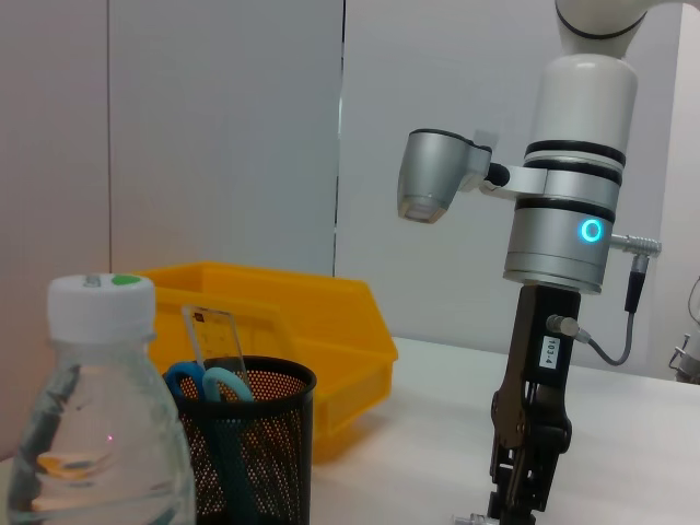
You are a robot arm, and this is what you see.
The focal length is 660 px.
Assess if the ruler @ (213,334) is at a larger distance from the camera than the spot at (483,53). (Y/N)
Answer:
N
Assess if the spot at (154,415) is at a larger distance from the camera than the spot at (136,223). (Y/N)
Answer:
N
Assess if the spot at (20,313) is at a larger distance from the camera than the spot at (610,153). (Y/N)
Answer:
Y
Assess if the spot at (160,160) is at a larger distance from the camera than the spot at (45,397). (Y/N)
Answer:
Y
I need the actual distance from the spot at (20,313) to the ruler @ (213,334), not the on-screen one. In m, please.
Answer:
Best guess: 0.242 m.
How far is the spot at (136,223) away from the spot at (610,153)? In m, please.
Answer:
0.393 m
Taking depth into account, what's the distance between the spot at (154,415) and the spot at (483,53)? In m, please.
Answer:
Straight line: 0.717 m.
